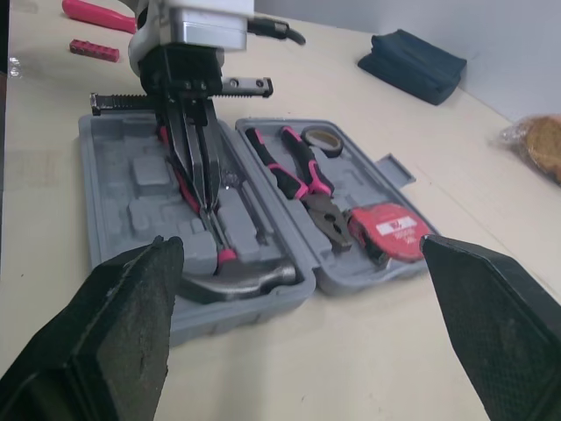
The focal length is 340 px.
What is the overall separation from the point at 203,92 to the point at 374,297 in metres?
0.18

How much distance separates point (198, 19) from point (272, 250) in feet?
0.46

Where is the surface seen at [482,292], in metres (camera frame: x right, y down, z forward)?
(0.042, 0.017, 0.071)

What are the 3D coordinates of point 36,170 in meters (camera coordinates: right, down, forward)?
(-0.173, -0.027, 0.243)

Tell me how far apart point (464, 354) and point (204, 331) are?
0.14 meters

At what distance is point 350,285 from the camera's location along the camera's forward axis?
22.3 cm

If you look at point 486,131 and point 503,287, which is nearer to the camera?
point 503,287

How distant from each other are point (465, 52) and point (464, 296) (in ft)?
2.80

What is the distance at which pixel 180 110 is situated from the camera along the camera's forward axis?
231 mm

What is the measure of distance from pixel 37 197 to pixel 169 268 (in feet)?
0.62

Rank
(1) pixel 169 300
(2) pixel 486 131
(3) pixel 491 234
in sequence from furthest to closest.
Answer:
(2) pixel 486 131 > (3) pixel 491 234 > (1) pixel 169 300

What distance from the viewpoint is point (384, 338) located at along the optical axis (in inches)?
8.78

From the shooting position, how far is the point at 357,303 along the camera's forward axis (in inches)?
9.26

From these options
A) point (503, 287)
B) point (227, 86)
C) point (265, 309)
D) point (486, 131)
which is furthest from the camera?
point (486, 131)

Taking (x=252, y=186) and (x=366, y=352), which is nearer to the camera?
(x=366, y=352)

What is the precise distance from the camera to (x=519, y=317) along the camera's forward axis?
0.06m

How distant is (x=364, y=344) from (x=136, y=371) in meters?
0.18

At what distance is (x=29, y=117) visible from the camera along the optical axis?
0.28 m

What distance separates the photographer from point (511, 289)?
0.208ft

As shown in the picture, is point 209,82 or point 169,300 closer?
point 169,300

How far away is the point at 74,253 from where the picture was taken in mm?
202

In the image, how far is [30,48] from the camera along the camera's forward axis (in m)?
0.36

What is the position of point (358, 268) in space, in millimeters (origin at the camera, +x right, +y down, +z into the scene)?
(55, 42, 247)
